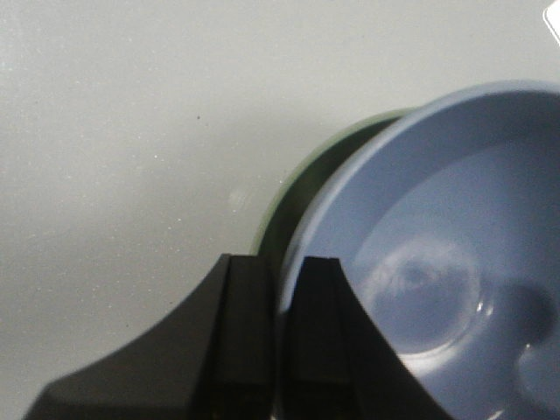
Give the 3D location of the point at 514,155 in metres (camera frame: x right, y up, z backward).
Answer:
(0.079, 0.012, -0.145)

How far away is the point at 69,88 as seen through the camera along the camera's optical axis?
7.23 inches

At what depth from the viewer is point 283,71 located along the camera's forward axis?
0.661ft

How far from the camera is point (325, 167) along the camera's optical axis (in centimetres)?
19.3

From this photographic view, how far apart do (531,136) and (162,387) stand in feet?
0.438

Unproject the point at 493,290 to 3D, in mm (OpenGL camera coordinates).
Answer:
(80, -38, -162)

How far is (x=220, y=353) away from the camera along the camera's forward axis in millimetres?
79

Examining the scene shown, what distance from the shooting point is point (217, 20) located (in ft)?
0.641

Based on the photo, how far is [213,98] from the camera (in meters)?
0.195

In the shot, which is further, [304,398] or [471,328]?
[471,328]

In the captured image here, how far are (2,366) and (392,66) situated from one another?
220mm

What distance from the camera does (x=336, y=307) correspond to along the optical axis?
9.3 cm

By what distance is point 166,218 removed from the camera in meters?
0.192

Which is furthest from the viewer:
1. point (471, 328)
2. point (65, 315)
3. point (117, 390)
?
point (65, 315)

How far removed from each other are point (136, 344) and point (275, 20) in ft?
0.543

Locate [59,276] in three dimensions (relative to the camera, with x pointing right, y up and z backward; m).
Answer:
(-0.094, -0.037, -0.184)

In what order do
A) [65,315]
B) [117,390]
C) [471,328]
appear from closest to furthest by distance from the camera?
[117,390], [471,328], [65,315]

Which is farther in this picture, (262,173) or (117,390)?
(262,173)

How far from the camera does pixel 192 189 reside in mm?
194

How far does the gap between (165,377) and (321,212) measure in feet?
0.215

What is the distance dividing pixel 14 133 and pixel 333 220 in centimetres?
14.0

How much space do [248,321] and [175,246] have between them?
0.369ft

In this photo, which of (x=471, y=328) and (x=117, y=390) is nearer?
(x=117, y=390)
